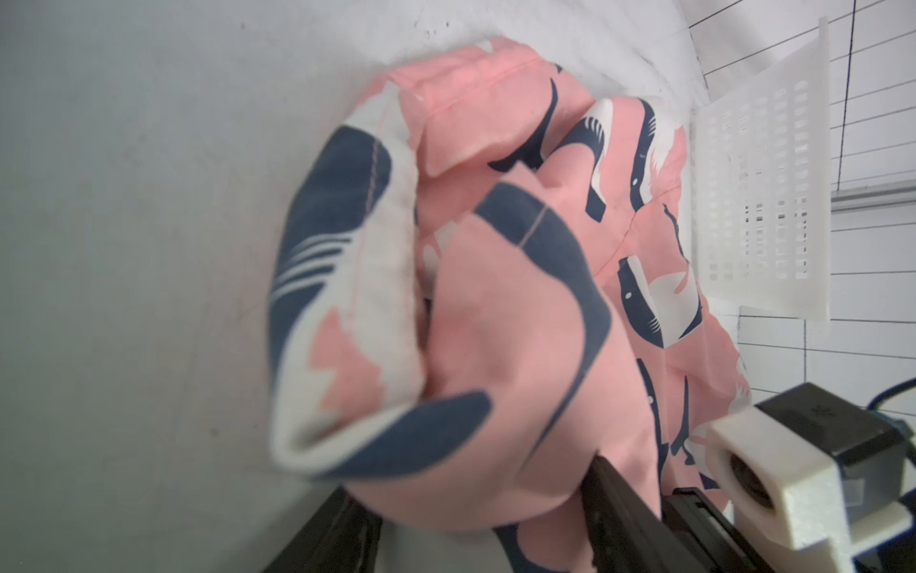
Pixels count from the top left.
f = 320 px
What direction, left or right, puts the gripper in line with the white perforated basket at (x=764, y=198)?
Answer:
I'd say right.
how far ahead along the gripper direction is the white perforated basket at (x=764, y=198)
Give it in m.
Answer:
About 0.26 meters along the axis.
